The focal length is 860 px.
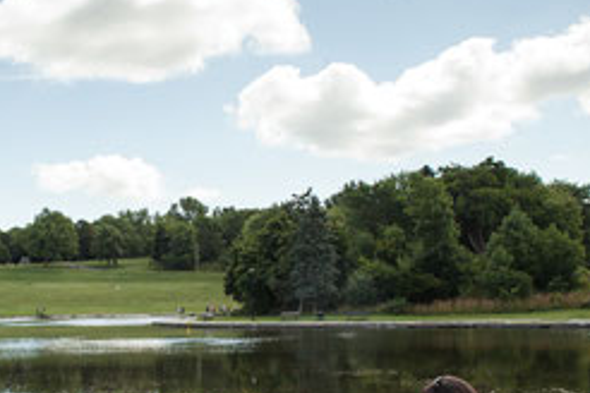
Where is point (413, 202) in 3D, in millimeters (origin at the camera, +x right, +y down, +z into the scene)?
(8571, 637, 67335)

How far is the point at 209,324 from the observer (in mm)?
53098

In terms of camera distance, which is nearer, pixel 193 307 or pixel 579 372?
pixel 579 372

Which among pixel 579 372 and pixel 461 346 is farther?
pixel 461 346

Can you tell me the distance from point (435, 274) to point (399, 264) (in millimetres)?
2693

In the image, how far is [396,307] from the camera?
204 ft

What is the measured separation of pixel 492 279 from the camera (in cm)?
6185

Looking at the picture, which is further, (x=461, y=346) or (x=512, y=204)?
(x=512, y=204)

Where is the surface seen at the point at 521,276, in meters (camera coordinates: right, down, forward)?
(15.08, 5.68, 62.15)

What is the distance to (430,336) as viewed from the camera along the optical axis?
131ft

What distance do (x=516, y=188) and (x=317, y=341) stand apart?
1732 inches

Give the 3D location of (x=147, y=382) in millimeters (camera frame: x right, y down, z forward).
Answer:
(-3731, 4750, 21476)

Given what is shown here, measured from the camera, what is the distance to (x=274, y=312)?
66.4 metres

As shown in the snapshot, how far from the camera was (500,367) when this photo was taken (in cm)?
2499

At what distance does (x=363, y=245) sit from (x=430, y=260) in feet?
25.3

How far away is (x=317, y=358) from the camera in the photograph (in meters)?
28.7

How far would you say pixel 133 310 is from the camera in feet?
245

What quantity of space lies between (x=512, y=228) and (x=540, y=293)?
16.3ft

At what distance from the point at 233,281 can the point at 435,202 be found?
16.1 metres

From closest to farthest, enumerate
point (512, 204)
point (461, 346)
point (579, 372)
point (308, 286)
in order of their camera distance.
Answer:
point (579, 372) < point (461, 346) < point (308, 286) < point (512, 204)

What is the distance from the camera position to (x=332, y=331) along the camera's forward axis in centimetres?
4509

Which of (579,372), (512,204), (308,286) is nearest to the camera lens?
(579,372)

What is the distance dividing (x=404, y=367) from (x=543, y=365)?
3.99 m
